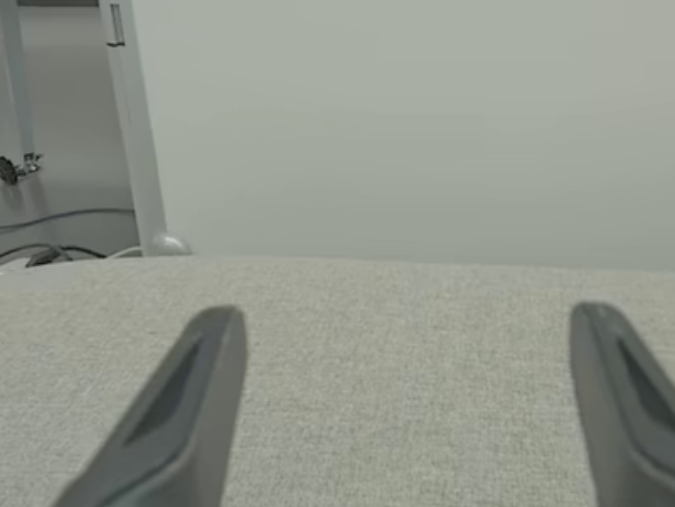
Operator: Tell me which of the spot at pixel (159, 0) and the spot at pixel (625, 396) sits nearer to the lens. Format: JSON
Robot: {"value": "spot at pixel (625, 396)"}
Operator: Estimate the camera's range to the spot at pixel (95, 280). (Unit: cm) Format: JSON
Robot: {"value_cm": 49.0}
Operator: If you measured from the camera, would the spot at pixel (2, 403) or the spot at pixel (458, 176) be closer? Format: JSON
Robot: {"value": "spot at pixel (2, 403)"}
Operator: More than 20 cm between the camera and the spot at pixel (377, 337)? Format: JSON
Robot: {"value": true}
Operator: Does the gap between the lens and the spot at pixel (672, 66) exceed 30 cm? Format: JSON
Robot: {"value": true}
Operator: I need the actual distance from the spot at pixel (159, 0) to the spot at pixel (377, 337), not the on-screen one. (Unit: cm) Format: JSON
Robot: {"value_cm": 41.1}
Operator: In the actual world, the spot at pixel (458, 176) is how far from the spot at pixel (672, 66), in cm? Format: JSON
Robot: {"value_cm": 18.5}
